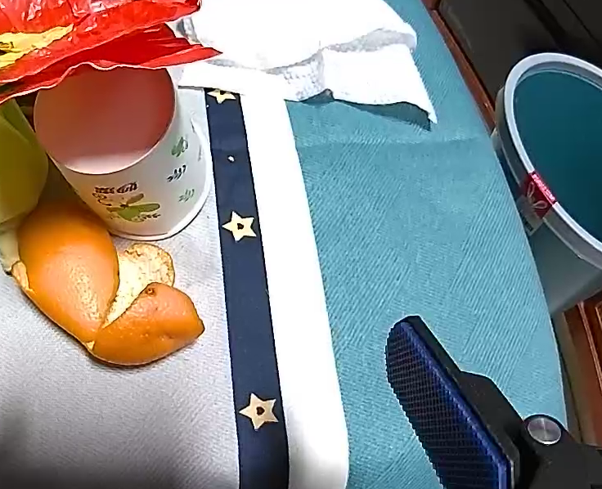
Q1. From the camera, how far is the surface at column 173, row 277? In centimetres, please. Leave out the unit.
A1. 21.6

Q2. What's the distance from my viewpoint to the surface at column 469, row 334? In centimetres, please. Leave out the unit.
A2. 24.1

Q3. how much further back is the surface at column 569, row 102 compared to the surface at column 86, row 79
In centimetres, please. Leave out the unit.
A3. 32.2

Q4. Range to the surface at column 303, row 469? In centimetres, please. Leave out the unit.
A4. 20.1

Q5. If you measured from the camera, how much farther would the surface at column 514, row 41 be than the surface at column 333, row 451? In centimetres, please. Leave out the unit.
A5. 54.3

